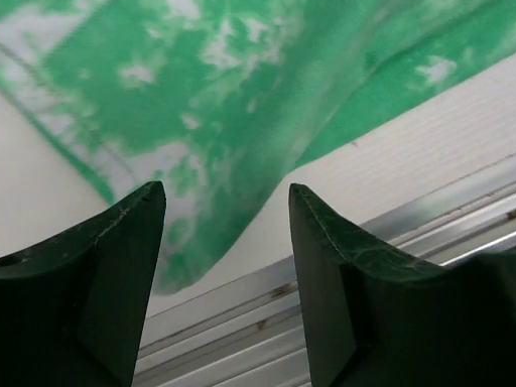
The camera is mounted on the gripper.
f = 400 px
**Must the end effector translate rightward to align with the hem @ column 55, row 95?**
No

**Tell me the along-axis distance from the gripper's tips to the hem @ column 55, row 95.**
4.1 centimeters

